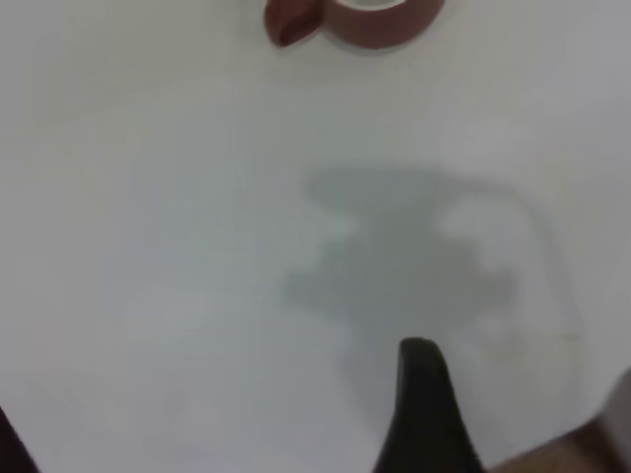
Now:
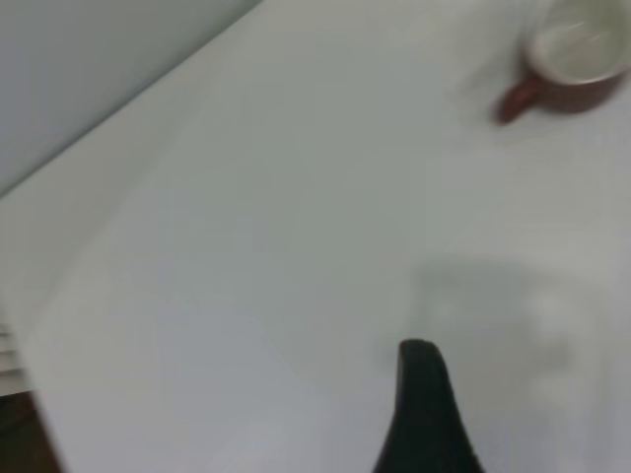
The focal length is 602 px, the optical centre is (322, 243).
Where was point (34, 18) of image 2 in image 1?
out of view
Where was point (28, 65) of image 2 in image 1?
out of view
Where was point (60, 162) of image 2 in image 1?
out of view
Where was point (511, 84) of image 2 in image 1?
out of view
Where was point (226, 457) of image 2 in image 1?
[175, 302]
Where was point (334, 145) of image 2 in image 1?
out of view
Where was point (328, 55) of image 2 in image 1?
out of view
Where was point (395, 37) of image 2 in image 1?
out of view
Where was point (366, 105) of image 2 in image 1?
out of view
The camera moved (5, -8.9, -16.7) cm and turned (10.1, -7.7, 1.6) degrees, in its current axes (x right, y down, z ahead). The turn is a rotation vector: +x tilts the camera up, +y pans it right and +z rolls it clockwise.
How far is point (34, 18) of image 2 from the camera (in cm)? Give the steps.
In image 1: out of view, so can't triangulate
Depth by eye ≈ 53.2 cm
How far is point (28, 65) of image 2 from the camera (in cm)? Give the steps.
In image 1: out of view, so can't triangulate
Depth by eye ≈ 57.5 cm
